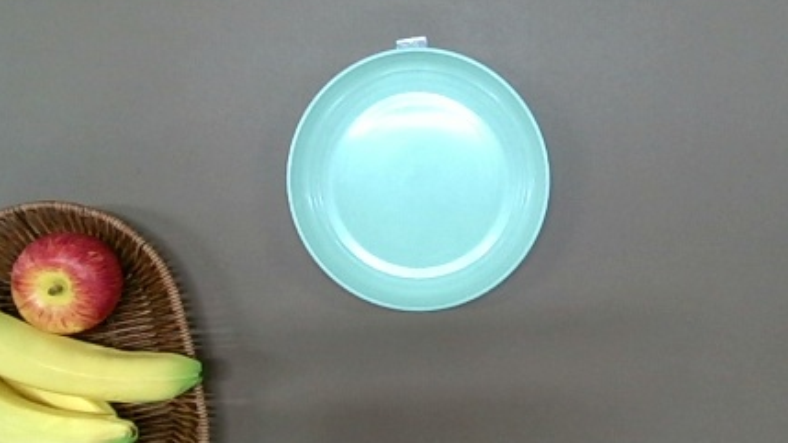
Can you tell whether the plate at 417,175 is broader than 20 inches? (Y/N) N
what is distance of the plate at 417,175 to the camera 21.6 inches
